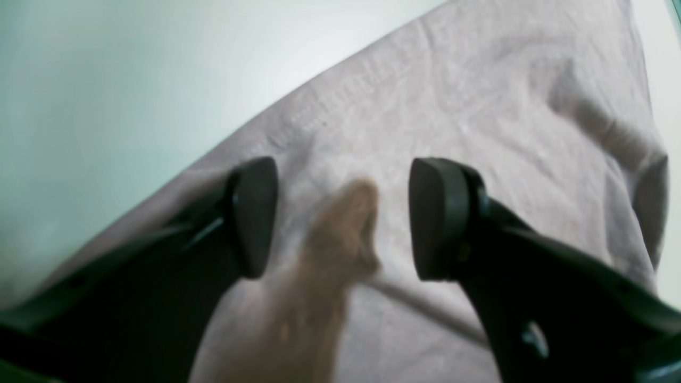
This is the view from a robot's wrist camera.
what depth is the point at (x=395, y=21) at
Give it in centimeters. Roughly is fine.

The camera is 14 cm from the point at (x=395, y=21).

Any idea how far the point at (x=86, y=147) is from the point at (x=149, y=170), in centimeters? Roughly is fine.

Somewhere around 2 cm.

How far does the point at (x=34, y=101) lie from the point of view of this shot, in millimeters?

Looks like 97 mm.

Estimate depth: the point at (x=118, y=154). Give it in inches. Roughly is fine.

Maybe 4 in.

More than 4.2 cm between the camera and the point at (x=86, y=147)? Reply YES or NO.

YES

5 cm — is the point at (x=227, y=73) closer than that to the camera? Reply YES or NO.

NO

